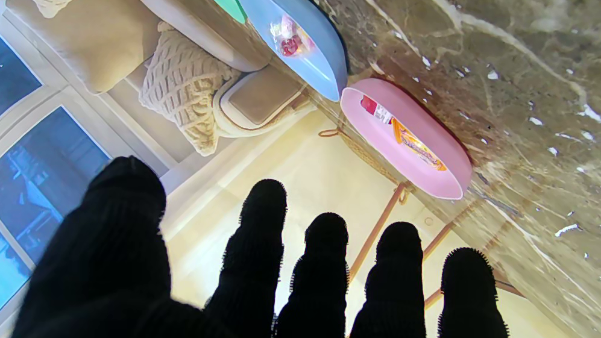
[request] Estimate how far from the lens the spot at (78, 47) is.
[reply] 63.0 cm.
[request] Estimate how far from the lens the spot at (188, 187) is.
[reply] 55.6 cm.
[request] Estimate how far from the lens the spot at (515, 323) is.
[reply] 50.1 cm.
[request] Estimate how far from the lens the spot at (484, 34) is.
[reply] 14.5 cm.
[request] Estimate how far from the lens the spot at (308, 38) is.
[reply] 27.2 cm.
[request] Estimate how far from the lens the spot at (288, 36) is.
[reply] 29.4 cm.
